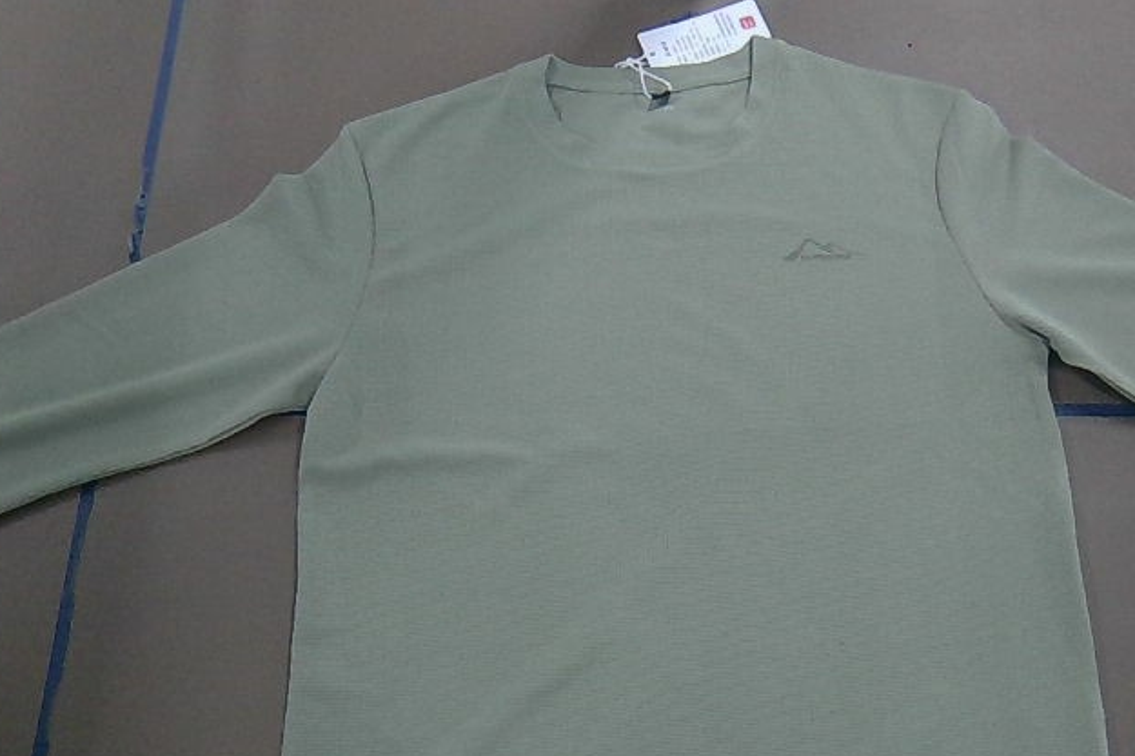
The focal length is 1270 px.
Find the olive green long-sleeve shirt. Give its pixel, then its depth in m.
(683, 576), 0.850 m
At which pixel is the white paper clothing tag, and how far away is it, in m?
(730, 26), 1.020 m
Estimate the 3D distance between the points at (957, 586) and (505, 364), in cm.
35.4
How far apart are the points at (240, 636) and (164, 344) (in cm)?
23.2
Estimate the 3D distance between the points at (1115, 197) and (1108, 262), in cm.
6.3
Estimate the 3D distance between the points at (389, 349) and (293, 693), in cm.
25.8
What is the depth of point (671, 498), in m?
0.87
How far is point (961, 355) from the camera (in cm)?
91.4
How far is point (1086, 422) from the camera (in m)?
0.90
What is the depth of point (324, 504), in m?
0.87
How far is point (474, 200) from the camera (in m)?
0.96
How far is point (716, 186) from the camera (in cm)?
96.2
